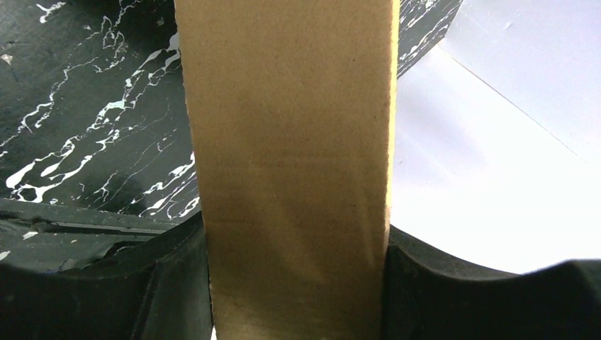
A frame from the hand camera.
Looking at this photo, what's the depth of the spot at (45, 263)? The camera is 323 mm from the spot at (45, 263).
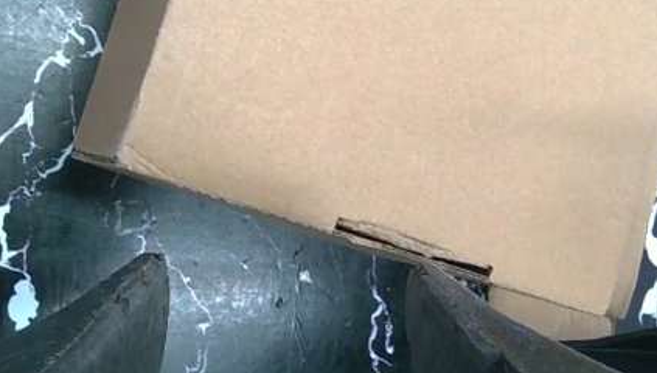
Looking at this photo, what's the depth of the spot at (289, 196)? The camera is 171 mm from the spot at (289, 196).
